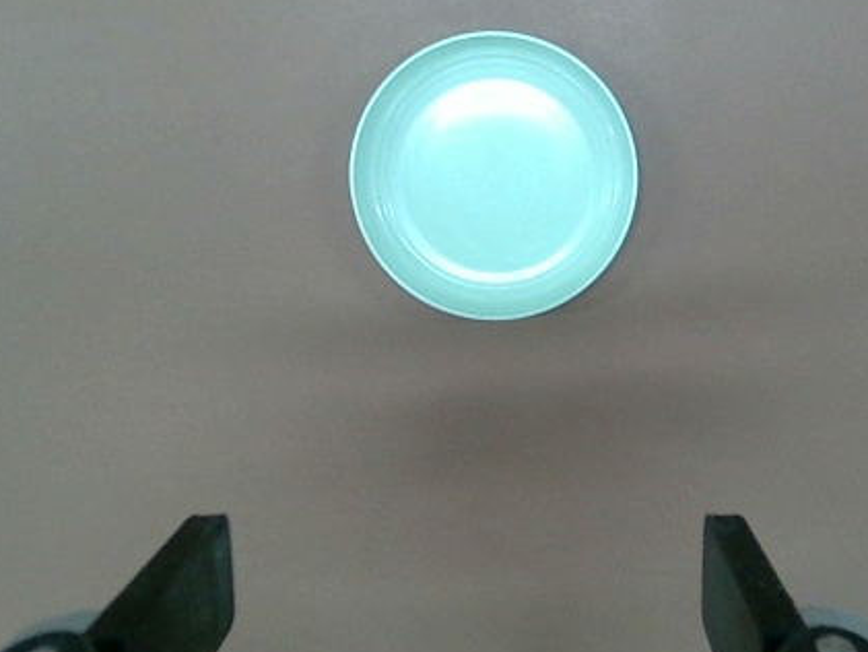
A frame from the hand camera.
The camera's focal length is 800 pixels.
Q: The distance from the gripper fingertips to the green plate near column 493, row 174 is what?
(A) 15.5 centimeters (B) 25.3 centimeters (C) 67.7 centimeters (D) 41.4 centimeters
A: D
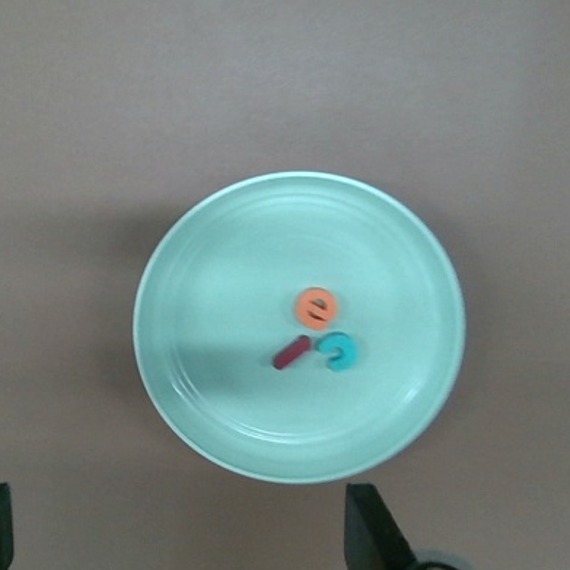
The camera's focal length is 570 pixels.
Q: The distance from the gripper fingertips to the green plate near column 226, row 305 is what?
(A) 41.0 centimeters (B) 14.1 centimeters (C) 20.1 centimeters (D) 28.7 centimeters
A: C
